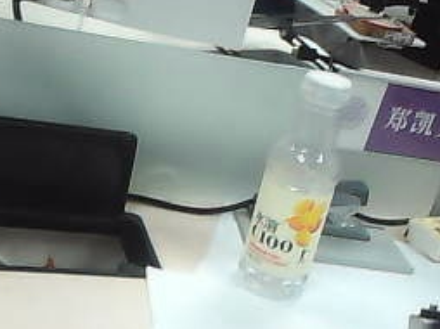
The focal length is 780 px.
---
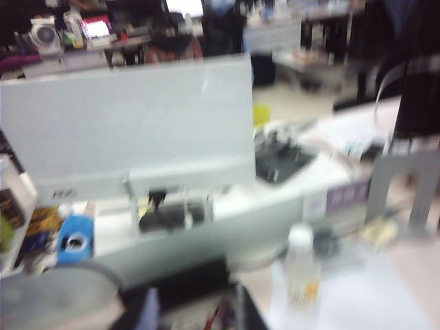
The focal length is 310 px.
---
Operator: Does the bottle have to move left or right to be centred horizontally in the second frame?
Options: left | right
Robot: left
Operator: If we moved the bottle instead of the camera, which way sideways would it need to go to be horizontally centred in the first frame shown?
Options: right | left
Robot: left
